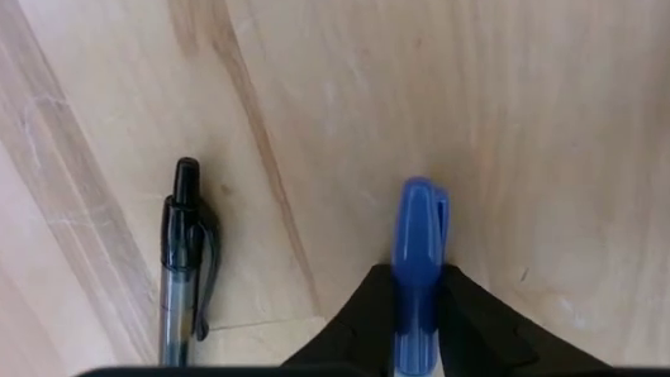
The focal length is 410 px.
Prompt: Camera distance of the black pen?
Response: About 10.2 centimeters.

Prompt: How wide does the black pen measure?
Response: About 1.4 centimeters.

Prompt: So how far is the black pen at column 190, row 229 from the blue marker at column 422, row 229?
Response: About 5.7 centimeters.

